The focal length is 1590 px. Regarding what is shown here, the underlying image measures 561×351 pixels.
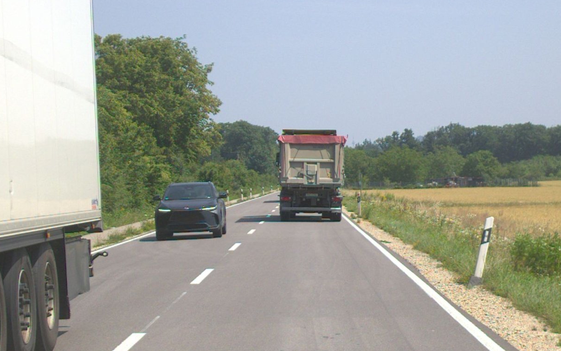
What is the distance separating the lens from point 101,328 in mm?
16851

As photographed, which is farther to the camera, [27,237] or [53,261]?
[53,261]

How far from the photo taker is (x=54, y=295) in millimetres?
13725

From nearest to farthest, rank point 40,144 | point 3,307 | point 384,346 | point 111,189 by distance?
point 3,307, point 40,144, point 384,346, point 111,189

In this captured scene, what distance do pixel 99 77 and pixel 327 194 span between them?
151 feet

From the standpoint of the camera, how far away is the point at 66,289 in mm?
14202

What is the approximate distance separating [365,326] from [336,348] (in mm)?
2318

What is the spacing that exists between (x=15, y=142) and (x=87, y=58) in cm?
403

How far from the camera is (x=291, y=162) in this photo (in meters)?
72.6

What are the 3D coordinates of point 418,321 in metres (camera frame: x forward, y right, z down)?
(17.52, 1.53, 1.59)

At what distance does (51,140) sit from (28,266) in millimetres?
1445

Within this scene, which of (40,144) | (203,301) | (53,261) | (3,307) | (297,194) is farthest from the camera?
(297,194)

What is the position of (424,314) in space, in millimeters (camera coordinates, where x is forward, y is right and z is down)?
(18502, 1685, 1605)

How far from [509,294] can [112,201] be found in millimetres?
7494

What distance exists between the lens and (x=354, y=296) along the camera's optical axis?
2106 centimetres

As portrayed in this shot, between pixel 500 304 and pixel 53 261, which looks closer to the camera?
pixel 53 261

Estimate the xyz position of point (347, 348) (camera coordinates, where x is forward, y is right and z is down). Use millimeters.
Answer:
(14640, 619, 1586)

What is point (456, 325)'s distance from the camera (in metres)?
16.9

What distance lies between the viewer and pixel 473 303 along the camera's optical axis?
811 inches

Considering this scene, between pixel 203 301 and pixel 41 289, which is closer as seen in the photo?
pixel 41 289

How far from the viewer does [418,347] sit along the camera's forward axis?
1473 centimetres

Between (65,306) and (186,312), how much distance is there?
14.8ft

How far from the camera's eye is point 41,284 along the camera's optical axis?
12988 millimetres
